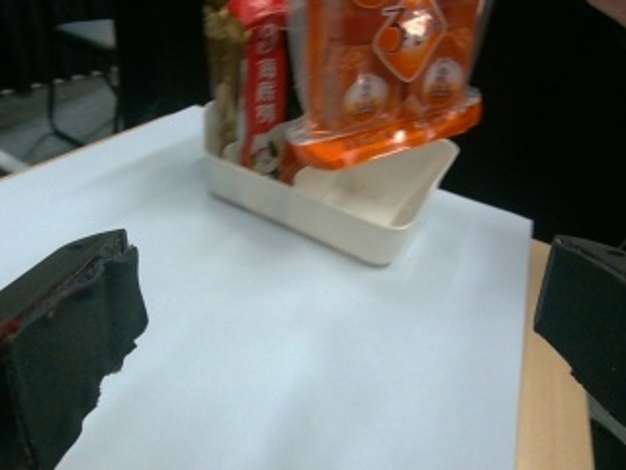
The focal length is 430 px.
Question: the depth at the surface at x=480, y=175, in cm?
Answer: 68.4

Question: Which lies at a shorter distance from the camera: the red snack packet at x=261, y=83 or the surface at x=370, y=216?
Answer: red snack packet at x=261, y=83

Question: Along the viewing direction, how far away is the surface at x=403, y=261, in cm?
Answer: 41.6

Question: What is the depth separation between the surface at x=409, y=375 and the surface at x=419, y=320, the farther of the two, in cm?
Answer: 4.8

Question: Is the surface at x=108, y=210 less than 18 cm away from where the picture was taken? True or false?
Answer: false

Question: what is distance of the surface at x=464, y=376 to the camera
Answer in cm.
Answer: 31.5

Question: dist the surface at x=108, y=210 to the red snack packet at x=261, y=83, in cm?
Answer: 18.8

